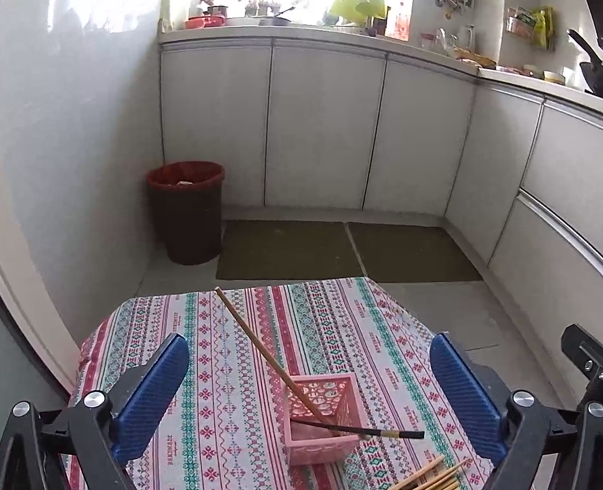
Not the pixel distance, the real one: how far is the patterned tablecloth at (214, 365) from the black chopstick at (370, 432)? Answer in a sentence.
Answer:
A straight line from the patterned tablecloth at (214, 365) to the black chopstick at (370, 432) would be 25.1 centimetres long.
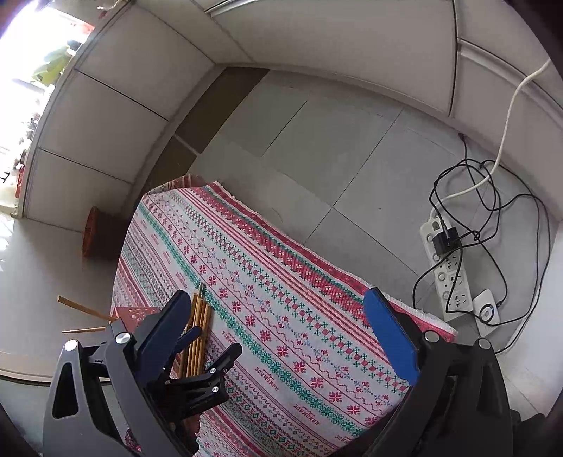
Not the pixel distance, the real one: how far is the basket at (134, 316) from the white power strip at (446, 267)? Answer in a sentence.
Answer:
A straight line from the basket at (134, 316) to the white power strip at (446, 267) would be 59.4 centimetres long.
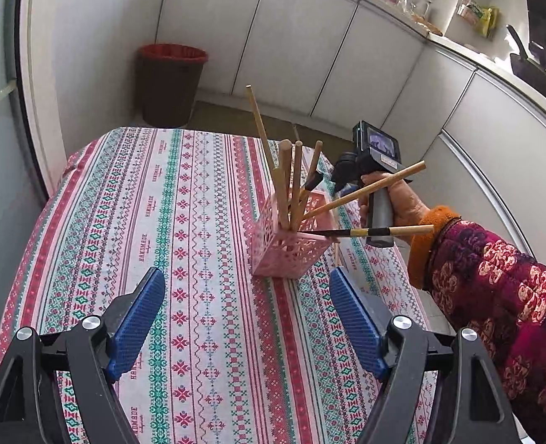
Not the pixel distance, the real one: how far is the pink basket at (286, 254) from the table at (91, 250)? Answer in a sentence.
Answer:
A straight line from the pink basket at (286, 254) to the table at (91, 250) would be 24.1 centimetres long.
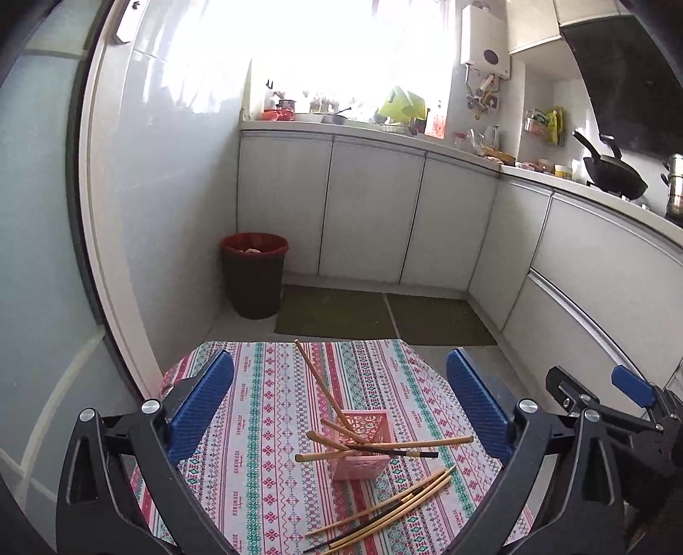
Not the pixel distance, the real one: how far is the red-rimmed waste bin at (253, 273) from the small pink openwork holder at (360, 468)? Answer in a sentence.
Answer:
A straight line from the red-rimmed waste bin at (253, 273) to the small pink openwork holder at (360, 468) would be 78.8 centimetres long.
